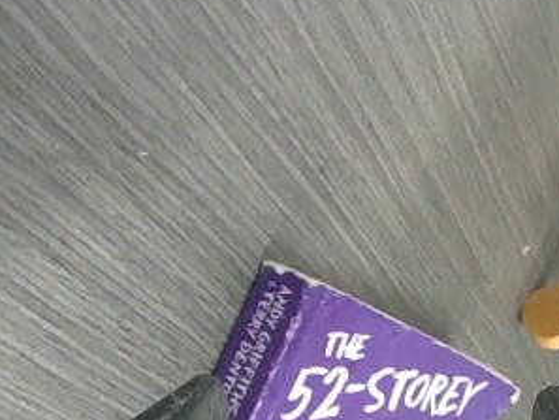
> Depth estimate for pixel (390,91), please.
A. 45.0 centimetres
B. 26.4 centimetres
B.
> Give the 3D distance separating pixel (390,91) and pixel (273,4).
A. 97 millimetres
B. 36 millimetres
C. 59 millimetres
C.
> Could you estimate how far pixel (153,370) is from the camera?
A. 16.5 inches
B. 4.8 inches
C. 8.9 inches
C.
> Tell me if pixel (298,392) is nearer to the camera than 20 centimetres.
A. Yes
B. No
B.
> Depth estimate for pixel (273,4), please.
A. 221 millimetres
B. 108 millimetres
A.
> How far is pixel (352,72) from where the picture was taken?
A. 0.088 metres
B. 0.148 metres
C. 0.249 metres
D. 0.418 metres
C.
